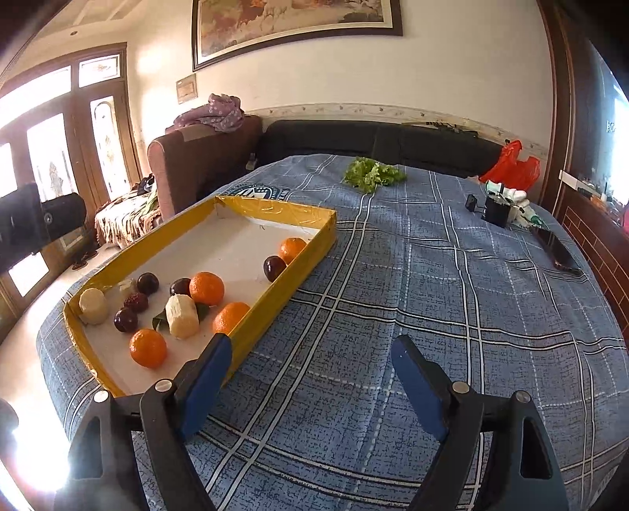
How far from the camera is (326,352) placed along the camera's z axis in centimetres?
19.2

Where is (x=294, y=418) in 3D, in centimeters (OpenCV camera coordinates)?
(-1.2, 10.4, 14.7)

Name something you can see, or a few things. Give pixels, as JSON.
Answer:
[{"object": "dark remote", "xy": [558, 252]}, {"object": "red plastic bag", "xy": [511, 165]}]

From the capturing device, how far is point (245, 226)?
0.369m

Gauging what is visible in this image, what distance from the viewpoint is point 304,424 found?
14.4 centimetres

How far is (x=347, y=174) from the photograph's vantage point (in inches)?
21.56

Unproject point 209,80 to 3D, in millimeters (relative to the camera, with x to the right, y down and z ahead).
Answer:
(-956, -1797, 1589)

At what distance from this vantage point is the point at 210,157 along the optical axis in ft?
4.323

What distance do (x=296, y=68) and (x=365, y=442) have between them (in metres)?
2.075

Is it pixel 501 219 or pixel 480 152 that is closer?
pixel 501 219

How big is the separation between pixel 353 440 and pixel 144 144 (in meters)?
3.560

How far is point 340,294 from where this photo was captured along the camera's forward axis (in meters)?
0.249

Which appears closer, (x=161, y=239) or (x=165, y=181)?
(x=161, y=239)

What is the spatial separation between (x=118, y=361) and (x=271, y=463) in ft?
0.568

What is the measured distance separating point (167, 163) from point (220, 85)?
1219mm

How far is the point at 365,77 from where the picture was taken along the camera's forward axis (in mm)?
1260

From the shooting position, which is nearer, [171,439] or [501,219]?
[171,439]

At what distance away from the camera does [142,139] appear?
88.74 inches
